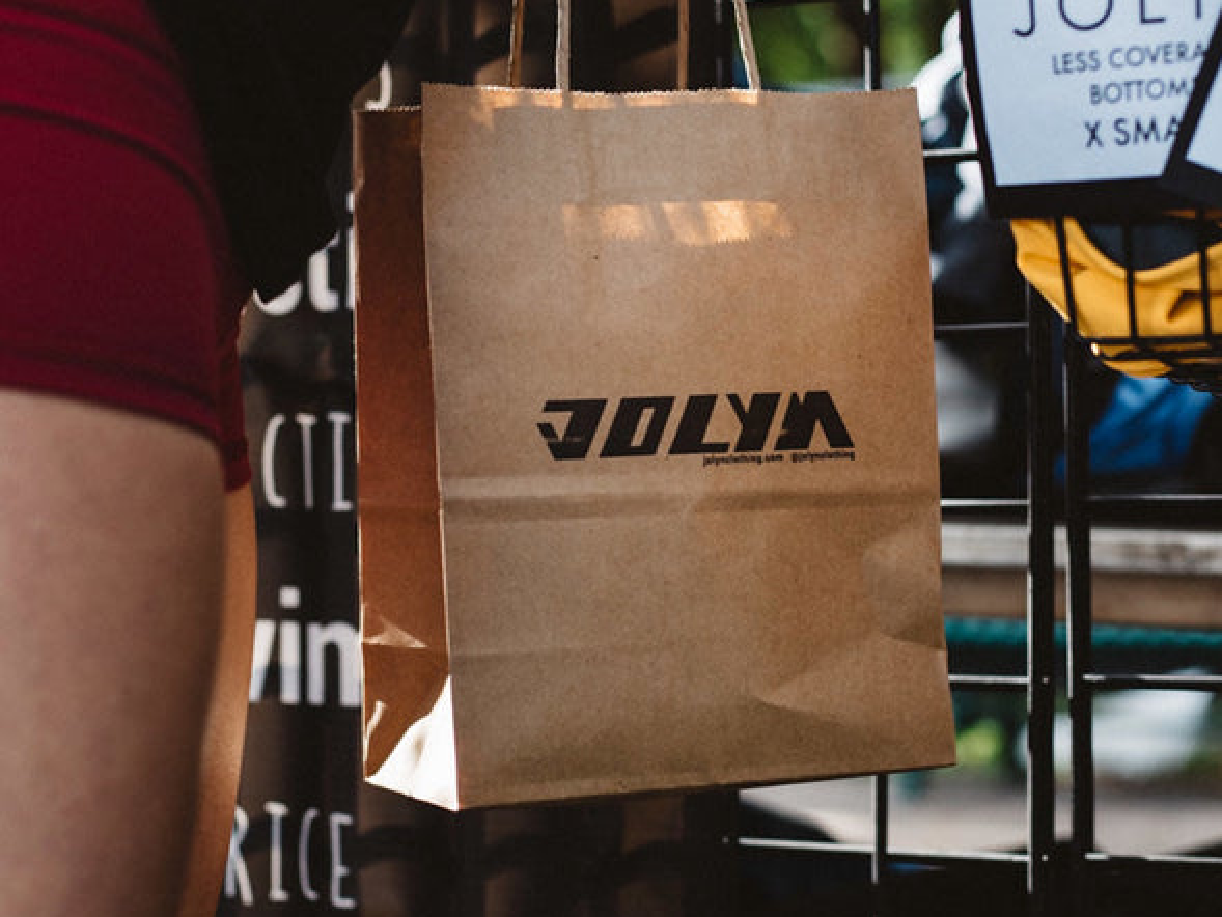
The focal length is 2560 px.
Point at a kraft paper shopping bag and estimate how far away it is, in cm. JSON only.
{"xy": [642, 442], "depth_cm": 95.9}
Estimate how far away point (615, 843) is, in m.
1.290
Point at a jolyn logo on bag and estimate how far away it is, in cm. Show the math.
Position in the image: (700, 426)
Edge pixels: (538, 426), (851, 436)
Span in the image = sqrt((851 - 538)**2 + (436 - 426)**2) = 313 px
True span ~ 11.9 cm
Distance = focal length * true span / span in the image = 2560 * 11.9 / 313 = 97.3 cm
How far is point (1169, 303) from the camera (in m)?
0.920
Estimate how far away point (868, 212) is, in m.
0.991
